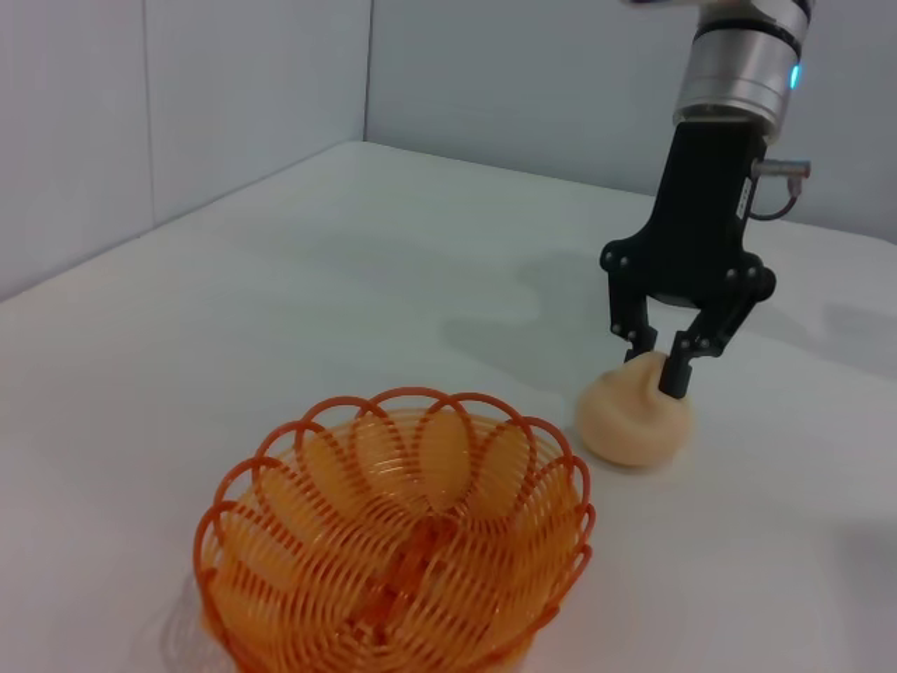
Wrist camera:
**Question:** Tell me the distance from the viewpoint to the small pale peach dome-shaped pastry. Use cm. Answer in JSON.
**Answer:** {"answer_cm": 44.3}

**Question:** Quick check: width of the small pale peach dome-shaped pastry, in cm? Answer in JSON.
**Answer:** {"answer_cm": 5.3}

